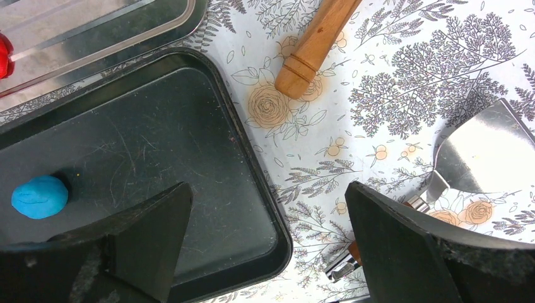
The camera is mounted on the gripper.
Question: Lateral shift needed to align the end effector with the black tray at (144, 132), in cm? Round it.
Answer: Left by 13 cm.

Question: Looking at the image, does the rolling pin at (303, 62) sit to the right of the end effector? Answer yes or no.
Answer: Yes.

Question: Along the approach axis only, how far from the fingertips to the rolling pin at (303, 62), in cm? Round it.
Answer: Around 12 cm.

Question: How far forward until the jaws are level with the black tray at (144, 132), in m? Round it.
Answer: Around 0.11 m.

